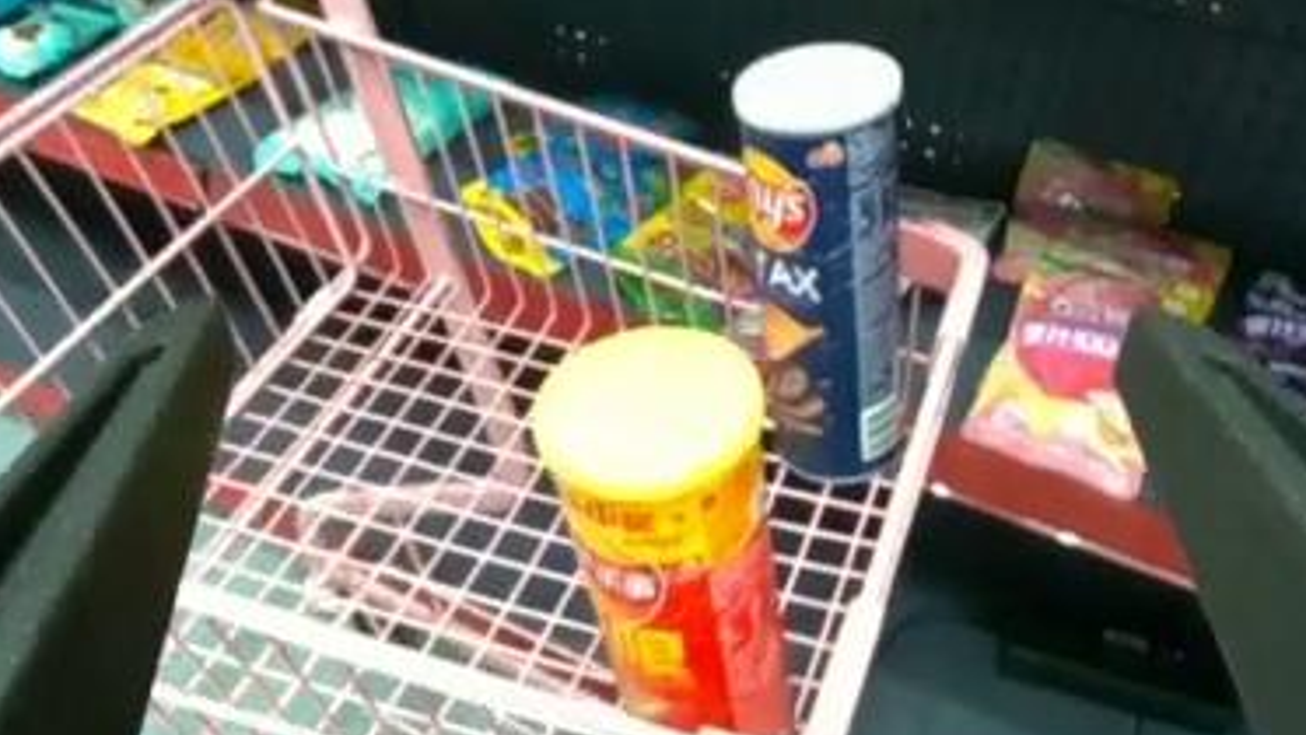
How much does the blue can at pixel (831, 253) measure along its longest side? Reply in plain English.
In real life, the blue can at pixel (831, 253) is about 210 millimeters long.

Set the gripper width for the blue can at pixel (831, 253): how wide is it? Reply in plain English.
The blue can at pixel (831, 253) is roughly 62 millimeters across.

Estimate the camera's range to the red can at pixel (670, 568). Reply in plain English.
The camera sees the red can at pixel (670, 568) at a depth of 346 millimeters.

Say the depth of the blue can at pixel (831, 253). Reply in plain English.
The estimated depth of the blue can at pixel (831, 253) from the camera is 493 millimeters.

